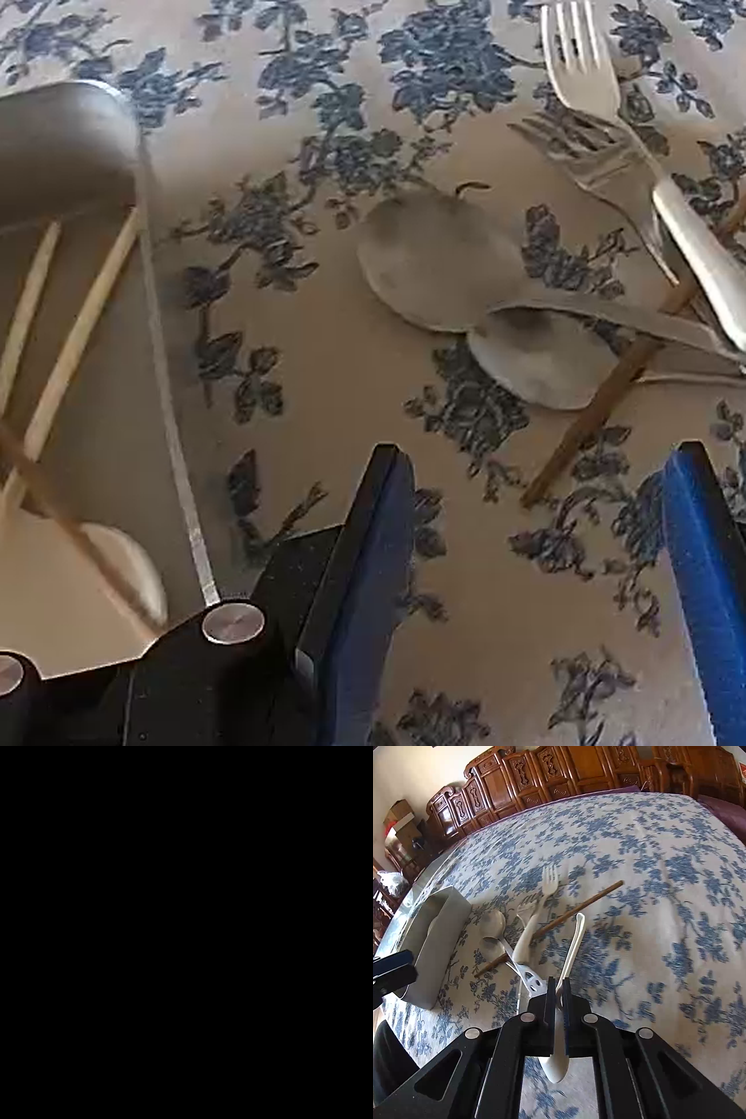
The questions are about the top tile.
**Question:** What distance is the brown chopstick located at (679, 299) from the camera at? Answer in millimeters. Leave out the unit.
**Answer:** 235

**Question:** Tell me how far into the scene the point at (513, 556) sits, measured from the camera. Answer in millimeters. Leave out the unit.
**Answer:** 205

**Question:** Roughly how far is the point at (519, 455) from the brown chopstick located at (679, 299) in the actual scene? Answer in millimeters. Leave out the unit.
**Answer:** 71

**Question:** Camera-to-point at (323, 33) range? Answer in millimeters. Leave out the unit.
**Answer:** 299

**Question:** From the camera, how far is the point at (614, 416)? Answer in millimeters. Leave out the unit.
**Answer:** 220

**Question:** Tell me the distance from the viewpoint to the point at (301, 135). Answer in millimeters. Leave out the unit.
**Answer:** 274

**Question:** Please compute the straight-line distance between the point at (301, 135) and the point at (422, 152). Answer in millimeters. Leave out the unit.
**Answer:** 43

